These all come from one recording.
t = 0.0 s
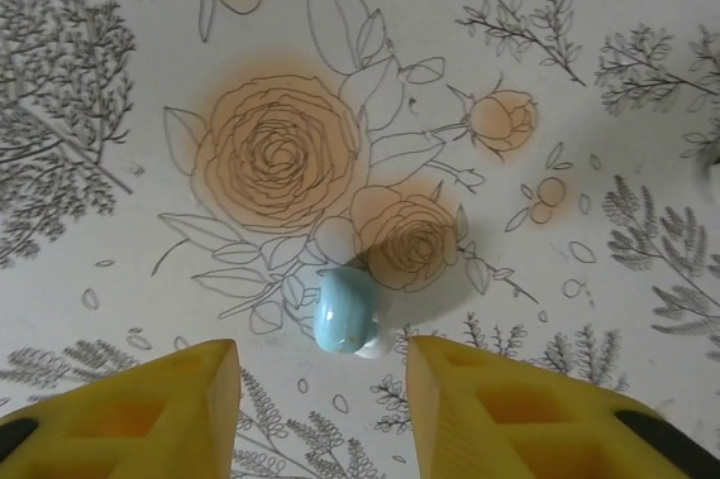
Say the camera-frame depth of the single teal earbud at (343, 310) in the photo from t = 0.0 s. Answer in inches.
about 4.5 inches
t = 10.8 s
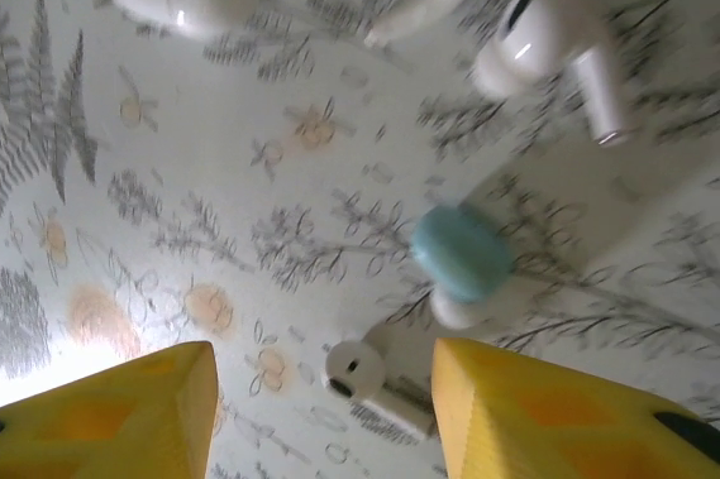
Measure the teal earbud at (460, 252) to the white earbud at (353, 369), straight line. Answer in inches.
about 1.7 inches
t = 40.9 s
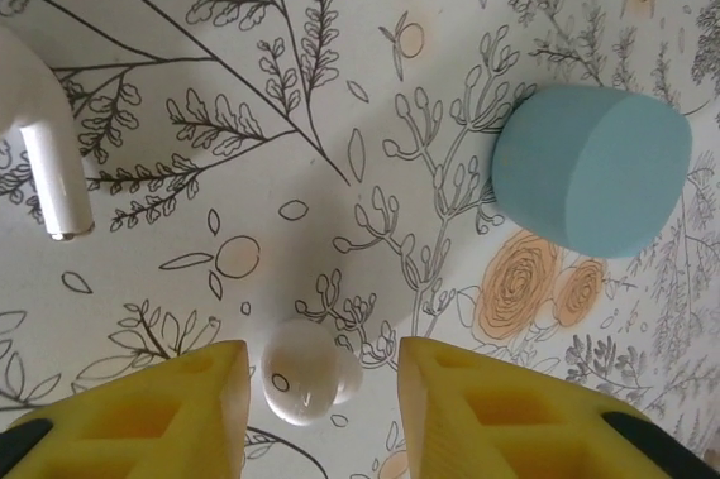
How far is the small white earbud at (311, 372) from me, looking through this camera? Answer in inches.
about 3.9 inches
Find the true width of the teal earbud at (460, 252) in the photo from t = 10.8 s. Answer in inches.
about 0.8 inches
